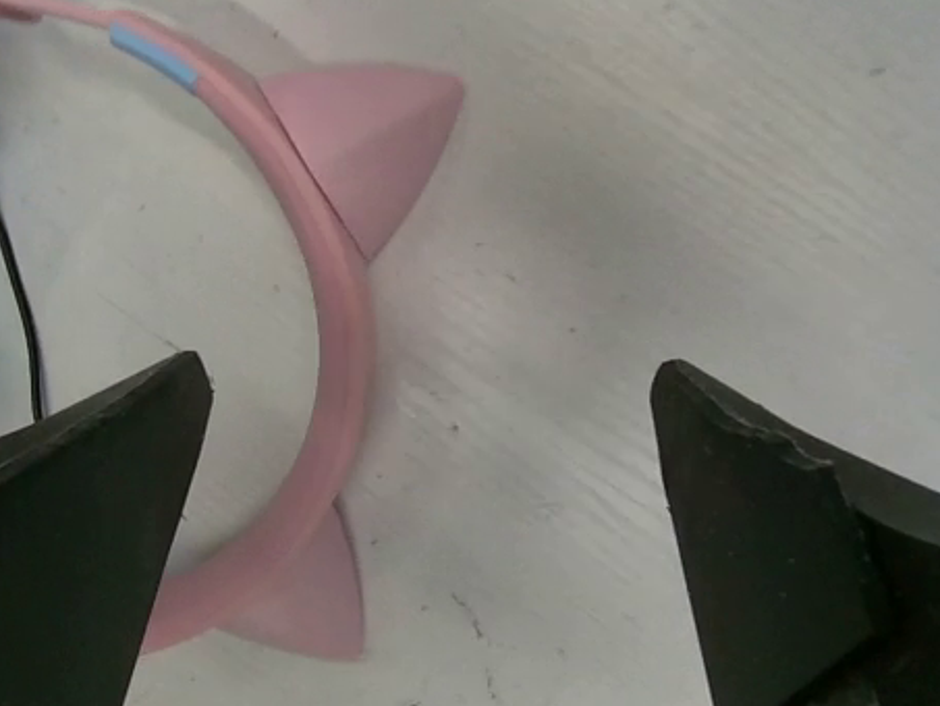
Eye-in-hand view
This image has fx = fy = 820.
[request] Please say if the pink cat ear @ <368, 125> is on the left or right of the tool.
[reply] Left
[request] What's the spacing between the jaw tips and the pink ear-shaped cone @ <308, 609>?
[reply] 13.0 cm
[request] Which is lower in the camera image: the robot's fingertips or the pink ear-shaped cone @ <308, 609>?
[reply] The pink ear-shaped cone @ <308, 609>
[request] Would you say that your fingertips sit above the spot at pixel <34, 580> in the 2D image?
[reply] Yes
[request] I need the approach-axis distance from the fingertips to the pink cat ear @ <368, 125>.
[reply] 8.5 cm
